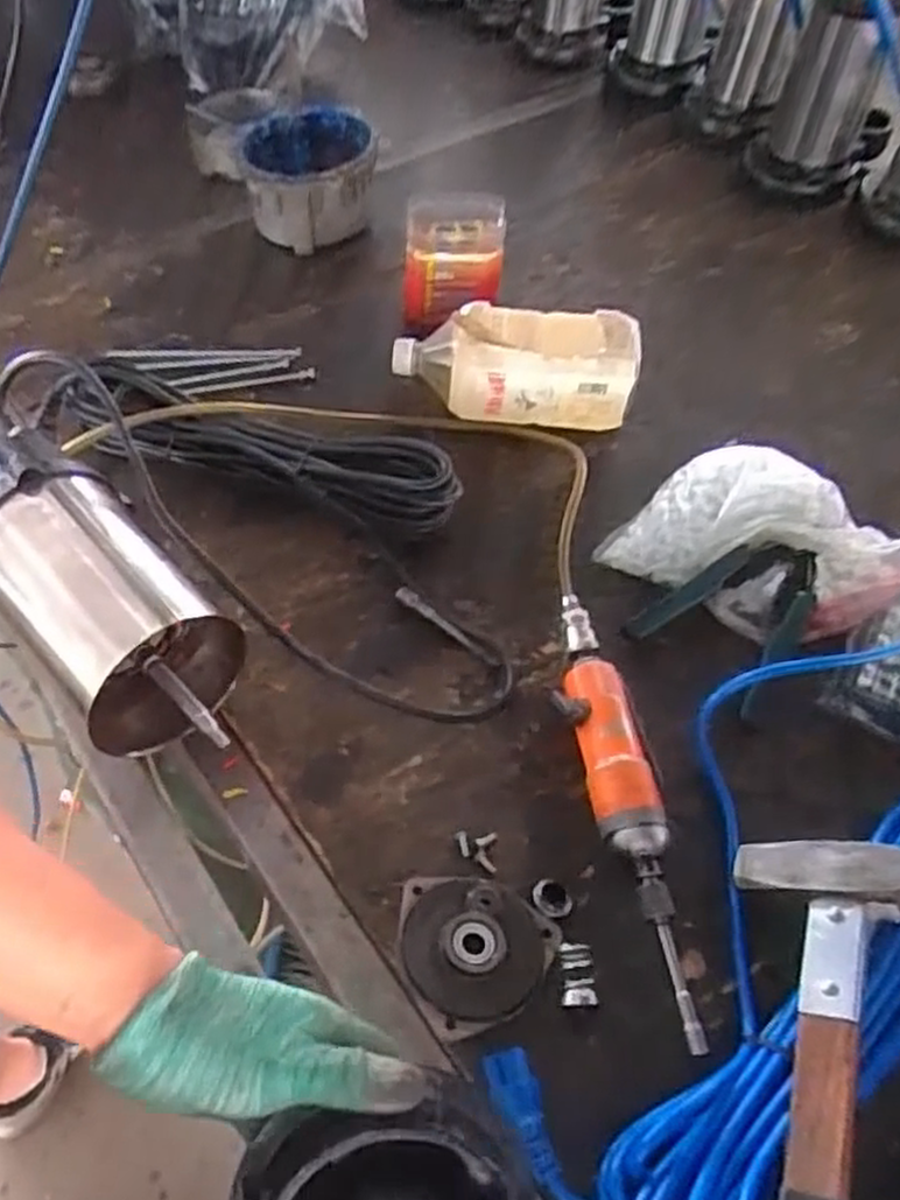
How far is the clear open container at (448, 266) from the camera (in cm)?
85.6
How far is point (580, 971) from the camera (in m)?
0.50
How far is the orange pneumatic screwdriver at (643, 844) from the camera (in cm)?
56.4
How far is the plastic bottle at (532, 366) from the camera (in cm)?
78.0
